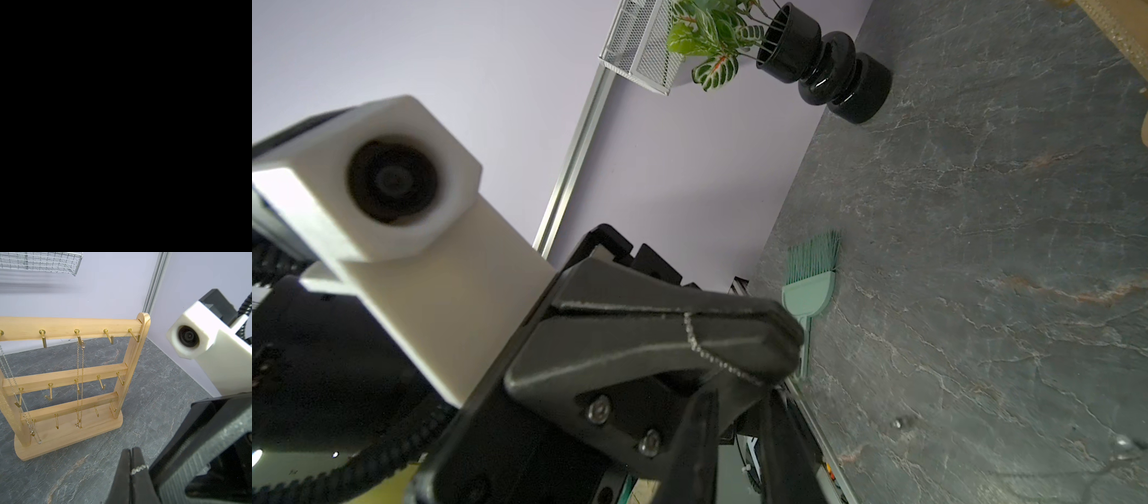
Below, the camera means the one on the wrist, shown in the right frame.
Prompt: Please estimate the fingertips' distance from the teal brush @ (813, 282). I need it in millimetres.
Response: 450 mm

